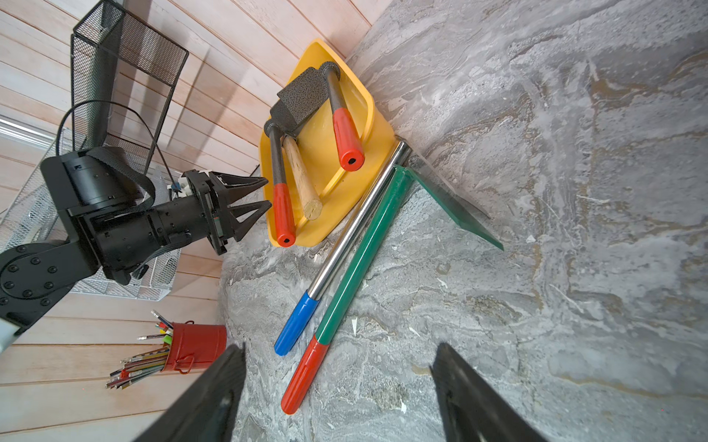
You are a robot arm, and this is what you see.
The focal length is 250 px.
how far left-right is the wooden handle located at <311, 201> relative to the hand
Left by 3.8 centimeters
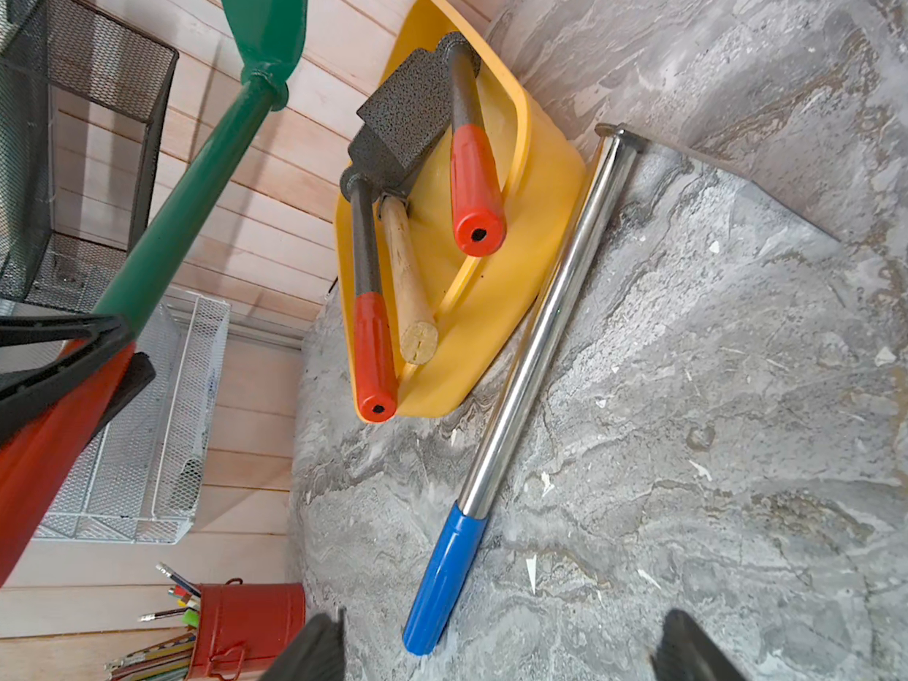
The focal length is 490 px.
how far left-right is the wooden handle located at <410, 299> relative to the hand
Left by 6.0 centimeters
